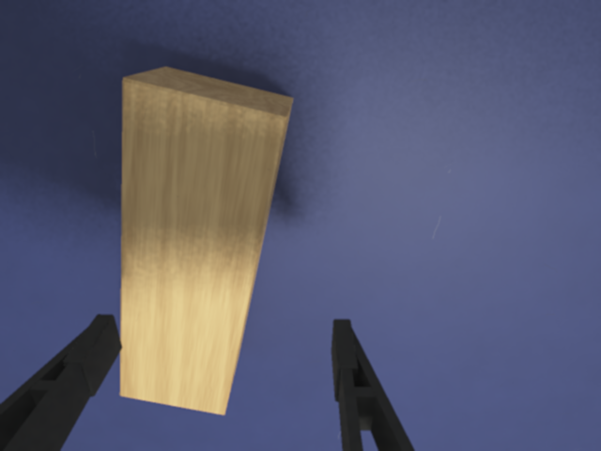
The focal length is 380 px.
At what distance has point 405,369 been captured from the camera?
0.218 metres

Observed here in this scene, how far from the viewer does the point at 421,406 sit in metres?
0.232

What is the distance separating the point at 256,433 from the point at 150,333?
0.435ft

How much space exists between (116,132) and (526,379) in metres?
0.250

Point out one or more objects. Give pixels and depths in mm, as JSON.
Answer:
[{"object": "block", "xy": [192, 229], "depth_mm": 137}]

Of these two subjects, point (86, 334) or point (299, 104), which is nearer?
point (86, 334)

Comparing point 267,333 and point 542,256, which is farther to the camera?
point 267,333

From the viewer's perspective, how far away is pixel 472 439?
244 millimetres

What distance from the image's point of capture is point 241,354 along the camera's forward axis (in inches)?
8.58

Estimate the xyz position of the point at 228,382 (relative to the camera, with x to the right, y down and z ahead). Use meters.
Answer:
(-0.033, 0.072, 0.173)

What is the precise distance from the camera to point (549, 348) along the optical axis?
0.677ft

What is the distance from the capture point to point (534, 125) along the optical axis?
0.153 metres

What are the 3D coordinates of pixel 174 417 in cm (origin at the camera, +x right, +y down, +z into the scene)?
(-8.2, 12.4, 24.6)

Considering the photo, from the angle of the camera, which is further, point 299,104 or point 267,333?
point 267,333

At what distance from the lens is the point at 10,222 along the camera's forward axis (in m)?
0.183

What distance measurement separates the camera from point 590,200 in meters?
0.166

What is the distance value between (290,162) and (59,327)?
16.4cm

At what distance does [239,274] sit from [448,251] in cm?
10.0
